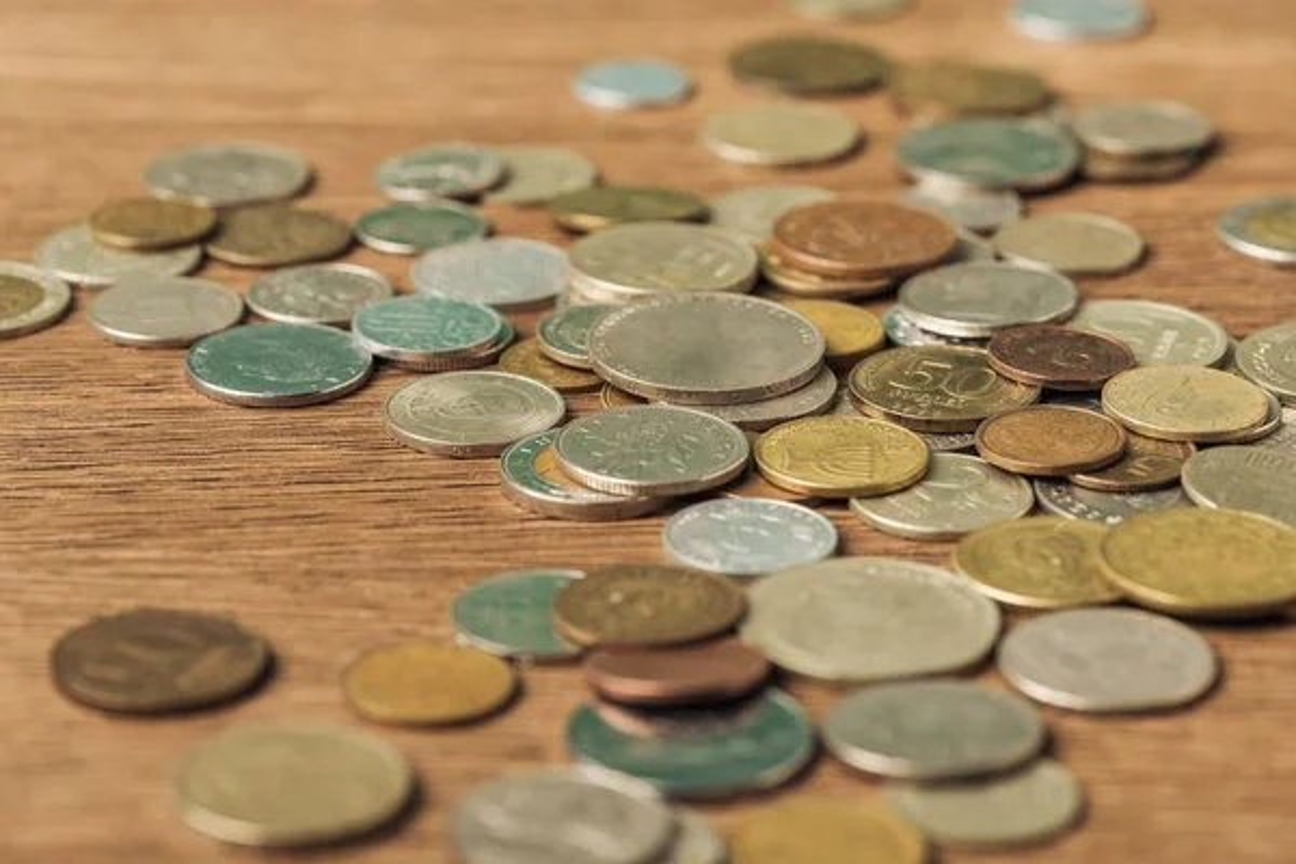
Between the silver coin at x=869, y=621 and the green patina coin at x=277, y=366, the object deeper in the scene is the green patina coin.
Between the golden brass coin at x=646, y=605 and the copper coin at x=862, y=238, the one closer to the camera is the golden brass coin.
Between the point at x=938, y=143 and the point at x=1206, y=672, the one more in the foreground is the point at x=1206, y=672.
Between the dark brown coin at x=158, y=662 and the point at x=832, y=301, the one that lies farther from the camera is the point at x=832, y=301.
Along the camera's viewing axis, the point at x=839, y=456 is 0.388 m out.
